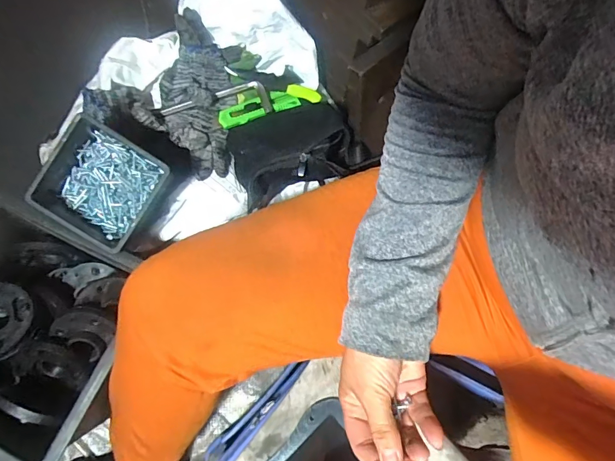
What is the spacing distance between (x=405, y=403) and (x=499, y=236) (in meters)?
0.16

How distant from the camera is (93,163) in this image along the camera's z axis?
0.53m

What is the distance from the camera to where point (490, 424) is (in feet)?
2.31

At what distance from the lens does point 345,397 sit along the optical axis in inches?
13.99

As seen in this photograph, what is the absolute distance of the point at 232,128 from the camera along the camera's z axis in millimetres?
609

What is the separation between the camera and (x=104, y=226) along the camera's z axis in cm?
53.5

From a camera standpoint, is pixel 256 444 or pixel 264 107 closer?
pixel 256 444

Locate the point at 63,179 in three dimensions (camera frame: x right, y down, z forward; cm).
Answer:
(-32.1, -6.7, 54.1)

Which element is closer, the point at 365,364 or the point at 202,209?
the point at 365,364

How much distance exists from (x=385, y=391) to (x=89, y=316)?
410 millimetres

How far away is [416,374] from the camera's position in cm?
36.1

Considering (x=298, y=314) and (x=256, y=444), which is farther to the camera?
(x=256, y=444)

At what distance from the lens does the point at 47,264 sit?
0.61 meters

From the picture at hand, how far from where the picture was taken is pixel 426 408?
34.0 centimetres

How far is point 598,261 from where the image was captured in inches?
8.13

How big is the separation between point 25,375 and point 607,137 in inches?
25.16

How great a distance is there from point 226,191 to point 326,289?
0.29 meters

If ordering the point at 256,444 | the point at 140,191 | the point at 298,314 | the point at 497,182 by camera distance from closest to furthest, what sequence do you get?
the point at 497,182
the point at 298,314
the point at 256,444
the point at 140,191

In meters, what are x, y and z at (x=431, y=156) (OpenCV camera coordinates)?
(0.100, -0.060, 0.337)

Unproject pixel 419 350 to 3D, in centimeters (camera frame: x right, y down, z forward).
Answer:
(9.1, 9.8, 34.3)

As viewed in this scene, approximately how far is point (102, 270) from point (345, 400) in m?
0.43

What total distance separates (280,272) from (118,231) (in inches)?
10.95

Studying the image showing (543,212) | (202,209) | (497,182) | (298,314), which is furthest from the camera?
(202,209)
